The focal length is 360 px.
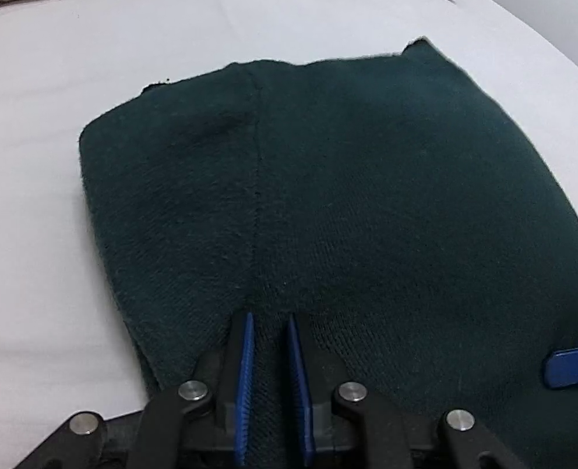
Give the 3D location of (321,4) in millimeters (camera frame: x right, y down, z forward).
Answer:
(44, -276, 365)

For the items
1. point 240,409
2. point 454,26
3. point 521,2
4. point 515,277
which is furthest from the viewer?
point 521,2

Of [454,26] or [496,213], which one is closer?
[496,213]

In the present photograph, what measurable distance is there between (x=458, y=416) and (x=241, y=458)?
5.0cm

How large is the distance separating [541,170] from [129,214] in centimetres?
21.8

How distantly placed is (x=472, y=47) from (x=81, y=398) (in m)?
0.548

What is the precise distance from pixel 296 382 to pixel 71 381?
0.081 meters

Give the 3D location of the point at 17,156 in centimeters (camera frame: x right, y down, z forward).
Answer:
(-15.0, -4.3, 15.3)

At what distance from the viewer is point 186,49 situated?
244 mm

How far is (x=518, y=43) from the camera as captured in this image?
51.1cm

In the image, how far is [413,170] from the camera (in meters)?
0.150

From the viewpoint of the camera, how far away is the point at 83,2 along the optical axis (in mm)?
292

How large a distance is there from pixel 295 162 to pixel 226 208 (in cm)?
3.5

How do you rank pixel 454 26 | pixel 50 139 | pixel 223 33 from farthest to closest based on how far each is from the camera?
pixel 454 26 > pixel 223 33 > pixel 50 139

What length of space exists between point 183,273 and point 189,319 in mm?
16

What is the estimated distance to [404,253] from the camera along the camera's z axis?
0.130 m

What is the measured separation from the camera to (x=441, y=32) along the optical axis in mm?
407

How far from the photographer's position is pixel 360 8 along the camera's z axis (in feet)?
1.271

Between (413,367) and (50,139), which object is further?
(50,139)

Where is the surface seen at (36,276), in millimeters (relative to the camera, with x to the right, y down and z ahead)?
(-103, 18, 120)

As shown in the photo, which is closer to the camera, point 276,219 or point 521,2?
point 276,219

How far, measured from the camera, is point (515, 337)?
0.122m

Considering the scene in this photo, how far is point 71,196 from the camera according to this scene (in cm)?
14.6
